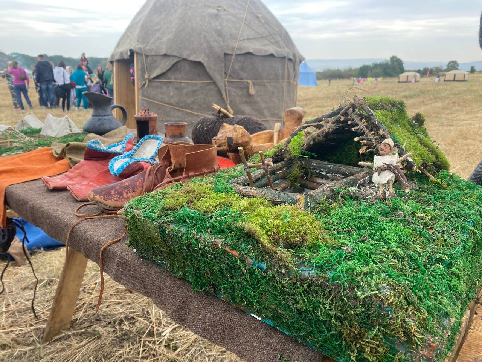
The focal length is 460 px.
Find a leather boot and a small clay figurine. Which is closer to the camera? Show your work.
Leather boot: pixel (159, 174), depth ≈ 110.1 cm
Small clay figurine: pixel (387, 169), depth ≈ 85.3 cm
Comparison: 85.3 < 110.1
Closer to the camera: small clay figurine
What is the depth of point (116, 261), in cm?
92.7
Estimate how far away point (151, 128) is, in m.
1.619
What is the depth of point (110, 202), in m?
1.033
